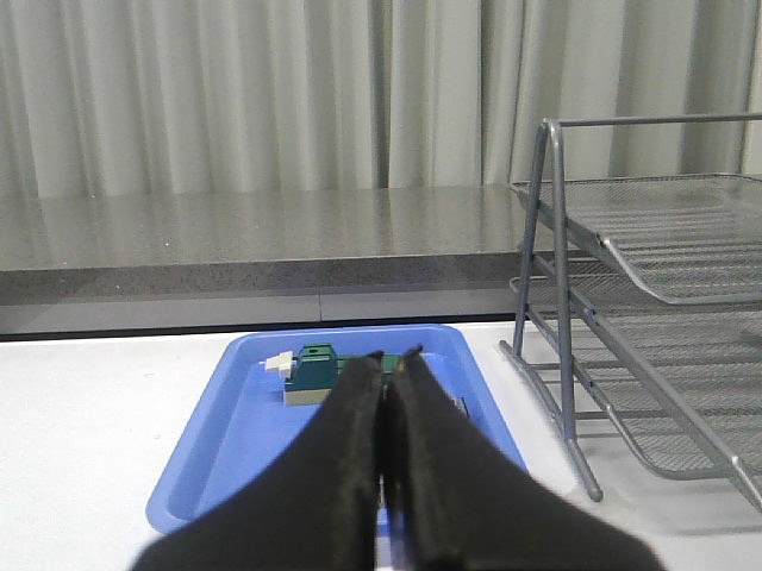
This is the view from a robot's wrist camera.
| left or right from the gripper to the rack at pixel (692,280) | Right |
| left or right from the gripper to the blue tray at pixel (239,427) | Left |
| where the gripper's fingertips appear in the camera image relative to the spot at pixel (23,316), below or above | Below |
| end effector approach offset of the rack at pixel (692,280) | 32.8cm |
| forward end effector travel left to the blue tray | 34.6cm |
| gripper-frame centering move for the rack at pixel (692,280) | 24.8cm right, then 10.4cm down |
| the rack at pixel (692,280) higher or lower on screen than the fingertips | Higher |
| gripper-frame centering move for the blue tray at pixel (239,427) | 12.2cm left, then 25.2cm down |
